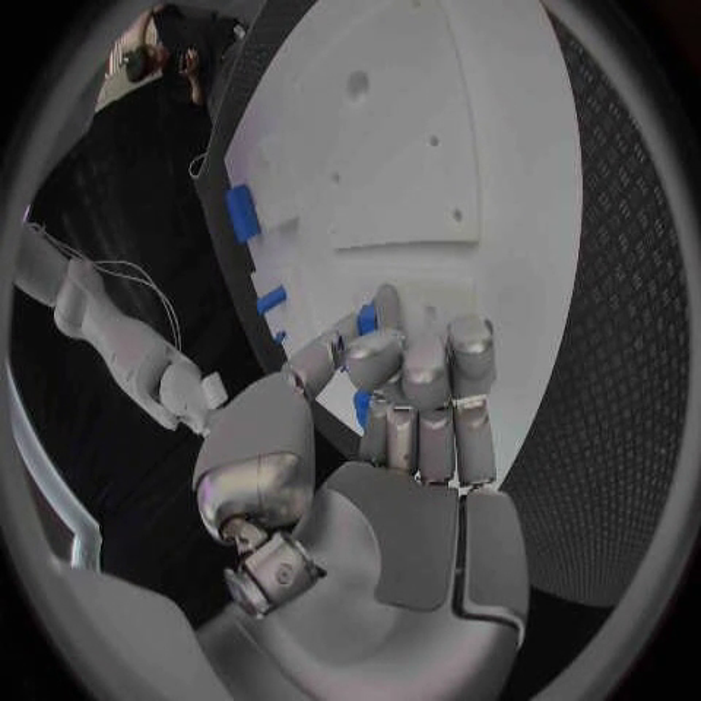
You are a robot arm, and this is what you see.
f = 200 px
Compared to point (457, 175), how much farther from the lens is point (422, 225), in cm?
~2.3 cm

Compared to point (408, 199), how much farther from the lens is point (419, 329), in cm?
~3.3 cm

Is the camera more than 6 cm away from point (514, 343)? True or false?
true

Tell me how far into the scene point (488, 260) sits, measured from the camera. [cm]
~8.3 cm

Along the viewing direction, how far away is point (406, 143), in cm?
~7.6 cm

